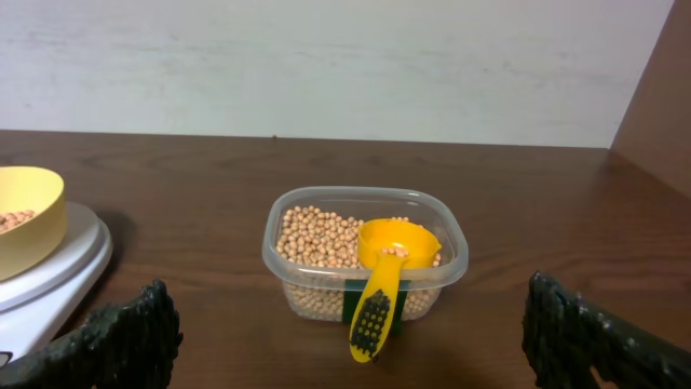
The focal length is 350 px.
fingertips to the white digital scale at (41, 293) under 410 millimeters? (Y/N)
Y.
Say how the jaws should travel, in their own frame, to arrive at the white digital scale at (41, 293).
Shift 0.230 meters to the left, 0.108 meters down and 0.135 meters forward.
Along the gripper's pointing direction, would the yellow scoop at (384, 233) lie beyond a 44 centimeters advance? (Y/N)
N.
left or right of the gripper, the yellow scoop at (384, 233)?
I'd say right.
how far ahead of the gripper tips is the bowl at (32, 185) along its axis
Roughly 0.209 meters ahead of the tips.
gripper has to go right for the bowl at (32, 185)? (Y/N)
N.
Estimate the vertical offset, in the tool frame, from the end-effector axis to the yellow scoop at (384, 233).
In the tool frame, the vertical correction needed to align with the yellow scoop at (384, 233) is 0.089 meters down.
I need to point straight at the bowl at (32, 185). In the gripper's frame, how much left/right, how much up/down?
Aligning the claw with the bowl at (32, 185) in the gripper frame takes 0.276 meters to the left and 0.051 meters down.
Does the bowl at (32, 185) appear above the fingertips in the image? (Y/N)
Y.
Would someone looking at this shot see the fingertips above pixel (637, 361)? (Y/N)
Y.
